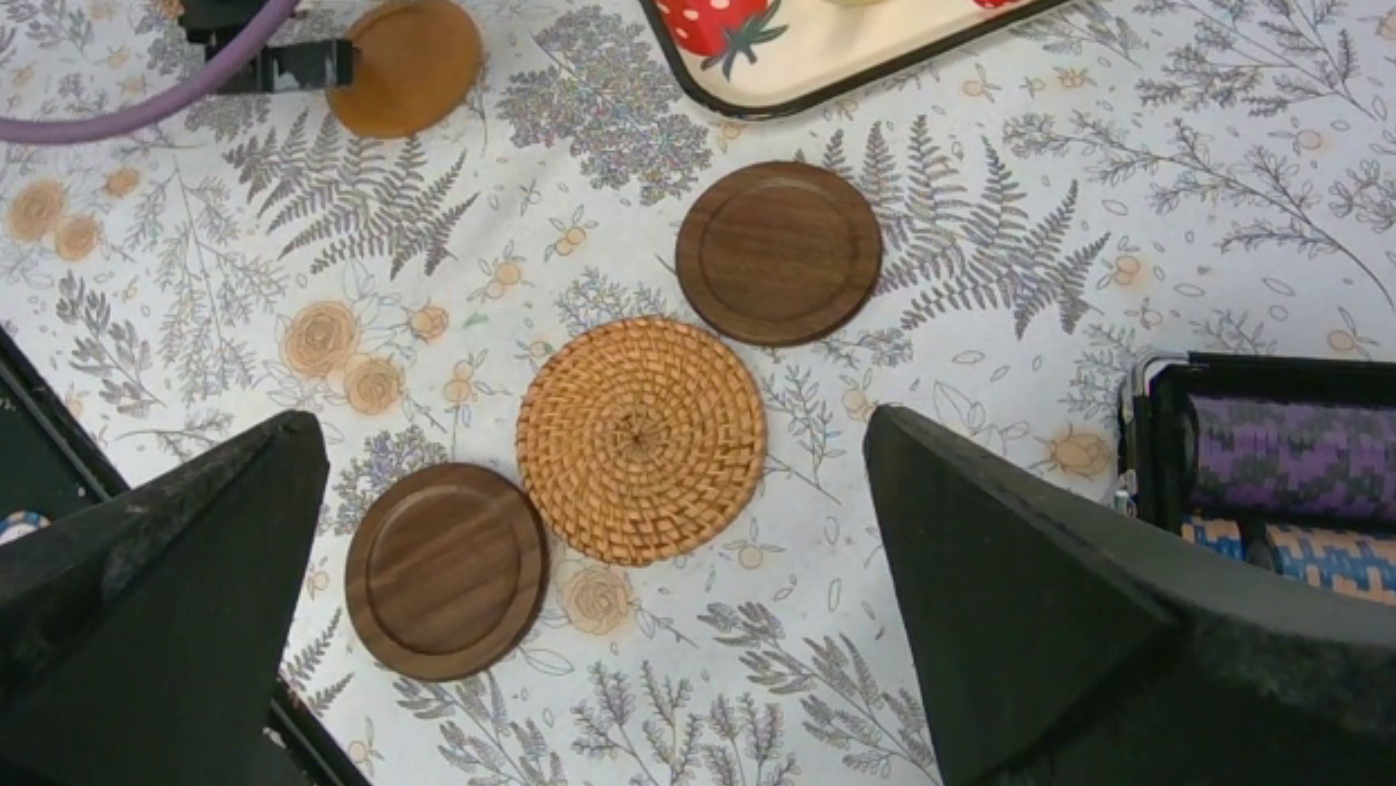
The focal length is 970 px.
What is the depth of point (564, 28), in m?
0.515
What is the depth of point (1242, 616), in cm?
6.9
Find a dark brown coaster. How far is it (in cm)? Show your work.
Pixel: (777, 241)
Endpoints: (676, 253), (880, 253)
Size in the image = 880 - 676 = 204 px
True size ≈ 8.9 cm
Distance = focal length × true size / size in the image = 970 × 8.9 / 204 = 42.3 cm
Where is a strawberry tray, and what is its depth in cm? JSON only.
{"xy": [777, 50], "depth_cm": 47.3}
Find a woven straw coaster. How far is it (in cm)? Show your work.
Pixel: (640, 421)
Endpoints: (552, 528), (730, 350)
Size in the image = √((730 - 552)² + (528 - 350)²) = 252 px
True size ≈ 10.6 cm
Distance = focal length × true size / size in the image = 970 × 10.6 / 252 = 40.8 cm
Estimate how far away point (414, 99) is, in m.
0.513
